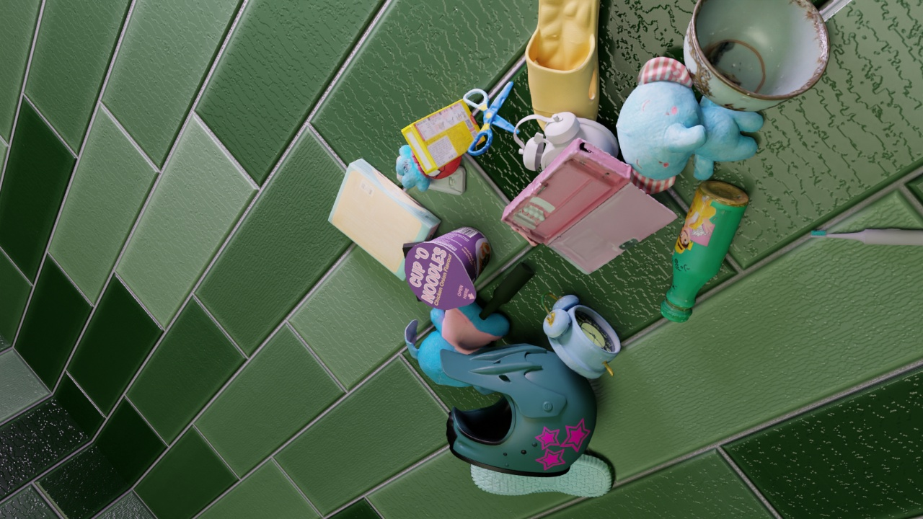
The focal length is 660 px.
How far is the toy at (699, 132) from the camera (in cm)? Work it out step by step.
Opposite edges: (638, 74), (756, 151)
Actual size across the view ~ 18.3 cm
Size in the image = sqrt((756 - 638)**2 + (151 - 74)**2) = 141 px
Depth = focal length * actual size / size in the image = 660 * 18.3 / 141 = 85.7 cm
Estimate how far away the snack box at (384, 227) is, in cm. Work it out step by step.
Opposite edges: (346, 169), (431, 236)
Actual size across the view ~ 20.0 cm
Size in the image = sqrt((431 - 346)**2 + (236 - 169)**2) = 108 px
Depth = focal length * actual size / size in the image = 660 * 20.0 / 108 = 122.2 cm
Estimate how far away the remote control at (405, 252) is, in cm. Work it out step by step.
Opposite edges: (416, 242), (417, 301)
Actual size across the view ~ 10.7 cm
Size in the image = sqrt((417 - 416)**2 + (301 - 242)**2) = 59 px
Depth = focal length * actual size / size in the image = 660 * 10.7 / 59 = 119.7 cm
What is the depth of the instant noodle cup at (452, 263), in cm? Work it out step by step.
Opposite edges: (403, 250), (491, 250)
Actual size across the view ~ 14.9 cm
Size in the image = 491 - 403 = 88 px
Depth = focal length * actual size / size in the image = 660 * 14.9 / 88 = 111.8 cm
